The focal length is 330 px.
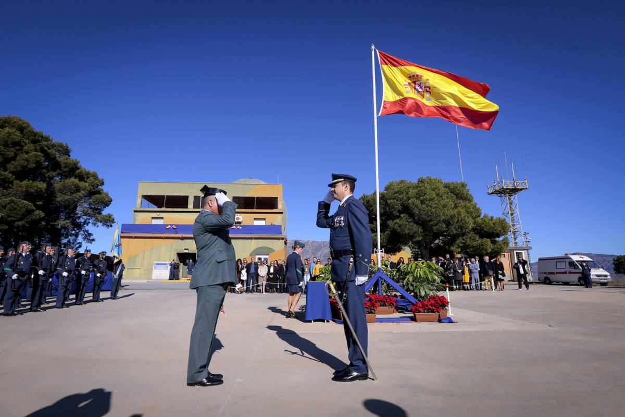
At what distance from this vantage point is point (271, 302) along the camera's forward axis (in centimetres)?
1198

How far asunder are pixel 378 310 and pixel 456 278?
517 inches

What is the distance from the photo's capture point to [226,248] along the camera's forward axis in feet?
11.6

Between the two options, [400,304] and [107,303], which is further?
[107,303]

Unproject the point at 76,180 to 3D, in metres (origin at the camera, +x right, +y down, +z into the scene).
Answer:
(-21.47, -2.58, 29.98)

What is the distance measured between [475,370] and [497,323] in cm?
360

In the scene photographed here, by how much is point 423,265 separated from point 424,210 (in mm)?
21150

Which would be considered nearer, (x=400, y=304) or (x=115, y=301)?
(x=400, y=304)

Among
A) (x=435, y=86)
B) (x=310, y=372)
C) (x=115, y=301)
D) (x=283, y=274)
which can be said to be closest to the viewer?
(x=310, y=372)

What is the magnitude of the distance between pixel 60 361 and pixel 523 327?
7.24 metres

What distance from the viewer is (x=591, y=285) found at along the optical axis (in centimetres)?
1978

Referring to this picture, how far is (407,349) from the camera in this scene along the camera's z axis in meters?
4.50

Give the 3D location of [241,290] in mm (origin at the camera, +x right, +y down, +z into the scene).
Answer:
(-4015, 4637, 18766)

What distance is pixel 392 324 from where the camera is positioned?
22.2ft

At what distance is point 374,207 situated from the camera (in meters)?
31.4

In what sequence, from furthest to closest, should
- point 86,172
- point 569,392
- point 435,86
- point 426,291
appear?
point 86,172 > point 435,86 > point 426,291 > point 569,392

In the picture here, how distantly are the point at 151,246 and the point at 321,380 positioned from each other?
34.6 m

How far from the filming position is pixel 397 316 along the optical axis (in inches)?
293

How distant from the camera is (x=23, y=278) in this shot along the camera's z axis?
8477 mm

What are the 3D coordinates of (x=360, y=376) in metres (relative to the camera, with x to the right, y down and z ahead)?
(0.47, 1.66, 3.26)

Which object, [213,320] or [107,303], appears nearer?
[213,320]

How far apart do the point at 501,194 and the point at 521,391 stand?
52020 millimetres

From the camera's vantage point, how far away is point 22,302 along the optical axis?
1162 centimetres
